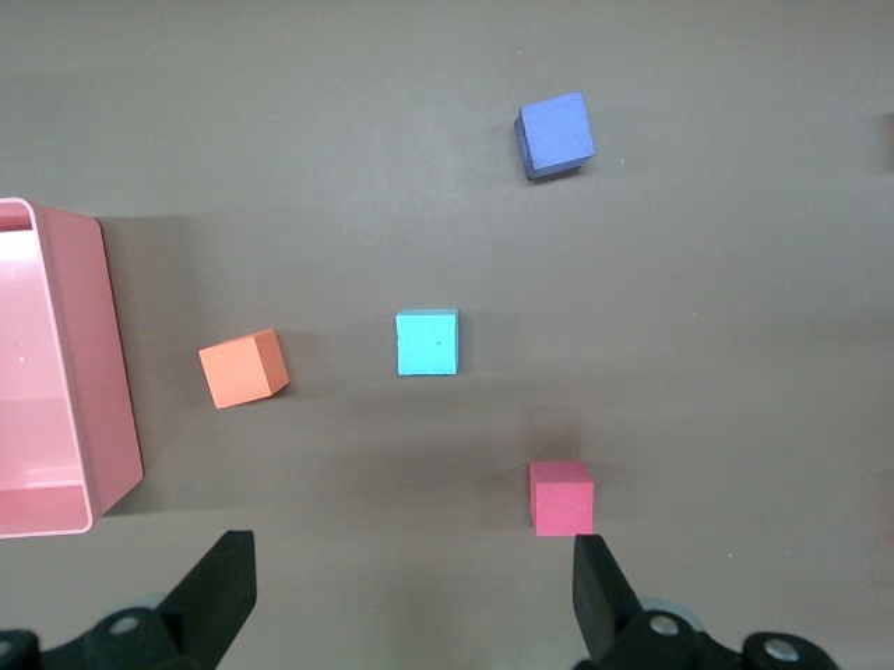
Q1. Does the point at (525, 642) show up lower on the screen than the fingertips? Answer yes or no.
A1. Yes

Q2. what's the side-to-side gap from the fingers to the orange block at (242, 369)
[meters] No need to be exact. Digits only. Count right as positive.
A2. -0.20

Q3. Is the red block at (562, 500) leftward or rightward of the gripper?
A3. right

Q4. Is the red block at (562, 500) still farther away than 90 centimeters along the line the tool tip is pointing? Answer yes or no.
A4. No

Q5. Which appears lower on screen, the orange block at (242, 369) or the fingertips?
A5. The fingertips

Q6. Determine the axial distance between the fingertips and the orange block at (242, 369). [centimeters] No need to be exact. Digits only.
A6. 37

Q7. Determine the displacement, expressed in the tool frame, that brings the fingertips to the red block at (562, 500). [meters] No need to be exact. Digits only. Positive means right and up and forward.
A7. (0.12, -0.13, 0.38)

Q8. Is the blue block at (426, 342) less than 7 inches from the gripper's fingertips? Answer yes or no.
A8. No

